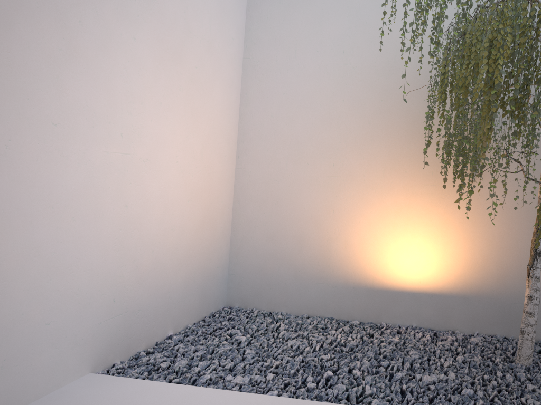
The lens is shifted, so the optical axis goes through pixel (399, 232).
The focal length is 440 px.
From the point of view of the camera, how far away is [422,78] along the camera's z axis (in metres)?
3.43

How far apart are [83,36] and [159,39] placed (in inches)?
22.3

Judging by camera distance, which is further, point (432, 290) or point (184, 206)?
point (432, 290)

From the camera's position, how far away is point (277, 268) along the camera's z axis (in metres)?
3.66

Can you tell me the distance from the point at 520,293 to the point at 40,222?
9.93 ft

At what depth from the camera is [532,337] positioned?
2.93m

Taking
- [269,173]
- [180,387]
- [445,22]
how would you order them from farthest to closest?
[269,173] → [445,22] → [180,387]

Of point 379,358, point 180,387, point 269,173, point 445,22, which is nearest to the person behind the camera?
point 180,387

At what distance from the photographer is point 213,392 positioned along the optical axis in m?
2.17

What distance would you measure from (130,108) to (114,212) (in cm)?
55

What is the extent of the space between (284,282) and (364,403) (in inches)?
65.5

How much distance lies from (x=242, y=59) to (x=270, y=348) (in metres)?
2.28

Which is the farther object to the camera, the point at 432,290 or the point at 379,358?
the point at 432,290

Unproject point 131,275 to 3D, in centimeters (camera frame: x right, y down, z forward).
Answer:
(-148, 24, 250)

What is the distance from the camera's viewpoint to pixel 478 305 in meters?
3.54

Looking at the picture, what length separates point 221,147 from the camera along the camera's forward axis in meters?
3.35

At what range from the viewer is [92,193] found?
2.15 meters

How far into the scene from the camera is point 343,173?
3.55 metres

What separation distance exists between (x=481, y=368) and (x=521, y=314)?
84 cm

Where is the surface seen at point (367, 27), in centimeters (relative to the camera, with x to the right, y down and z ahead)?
(-25, -159, 344)

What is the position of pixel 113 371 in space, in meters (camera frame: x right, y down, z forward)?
(-1.48, 0.74, 2.35)

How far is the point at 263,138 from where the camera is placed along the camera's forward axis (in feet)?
11.8

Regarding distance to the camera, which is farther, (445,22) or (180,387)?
(445,22)
